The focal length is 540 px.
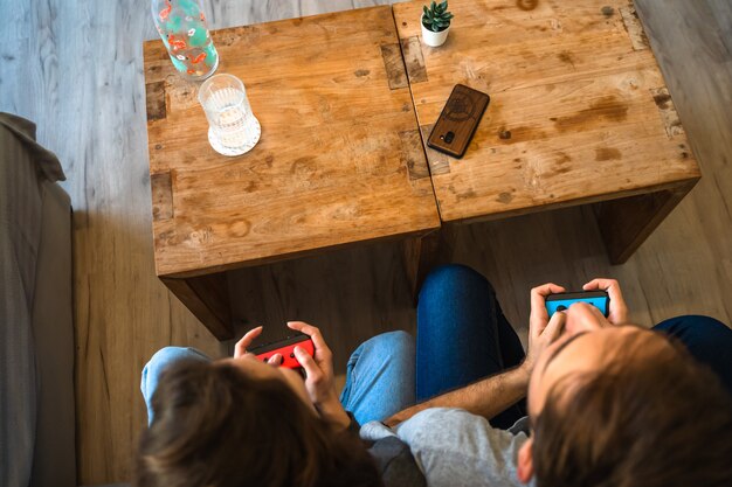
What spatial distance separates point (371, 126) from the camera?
112 cm

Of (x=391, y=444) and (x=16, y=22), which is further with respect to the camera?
(x=16, y=22)

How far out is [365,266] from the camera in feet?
5.03

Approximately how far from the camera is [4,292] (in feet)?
3.50

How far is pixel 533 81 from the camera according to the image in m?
1.14

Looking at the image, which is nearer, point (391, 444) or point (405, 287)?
point (391, 444)

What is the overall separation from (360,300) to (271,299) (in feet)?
0.81

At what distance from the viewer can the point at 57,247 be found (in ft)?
4.68

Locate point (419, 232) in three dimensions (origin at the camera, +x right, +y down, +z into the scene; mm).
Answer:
(104, -21, 1060)

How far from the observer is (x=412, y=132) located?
112 cm

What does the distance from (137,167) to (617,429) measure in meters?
1.51

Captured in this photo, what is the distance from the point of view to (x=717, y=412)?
0.53 metres

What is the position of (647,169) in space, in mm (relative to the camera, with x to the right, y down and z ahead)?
(556, -146, 1067)

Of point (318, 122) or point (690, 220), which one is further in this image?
point (690, 220)

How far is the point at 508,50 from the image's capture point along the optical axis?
3.85 feet

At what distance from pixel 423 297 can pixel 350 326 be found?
1.24 ft

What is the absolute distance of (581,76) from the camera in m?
1.14

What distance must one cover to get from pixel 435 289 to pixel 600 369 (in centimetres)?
58

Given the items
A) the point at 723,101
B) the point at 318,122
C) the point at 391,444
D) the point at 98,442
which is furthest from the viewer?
the point at 723,101

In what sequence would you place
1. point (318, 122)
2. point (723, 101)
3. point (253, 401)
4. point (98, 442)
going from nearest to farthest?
point (253, 401) < point (318, 122) < point (98, 442) < point (723, 101)

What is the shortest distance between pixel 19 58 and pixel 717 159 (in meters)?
2.20

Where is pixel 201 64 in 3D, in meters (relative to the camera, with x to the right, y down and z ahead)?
(-0.35, -0.38, 1.16)

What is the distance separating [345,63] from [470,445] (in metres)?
0.81
